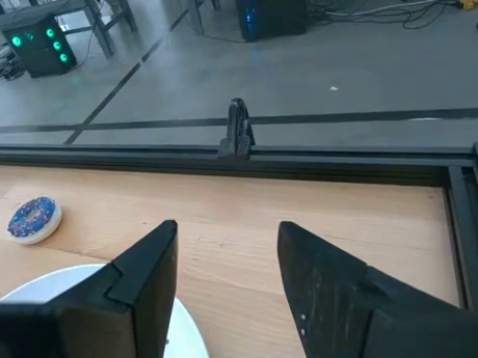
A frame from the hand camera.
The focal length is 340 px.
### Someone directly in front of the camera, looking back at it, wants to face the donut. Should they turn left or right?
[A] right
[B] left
A

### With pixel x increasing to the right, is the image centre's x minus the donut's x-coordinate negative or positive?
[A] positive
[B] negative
A

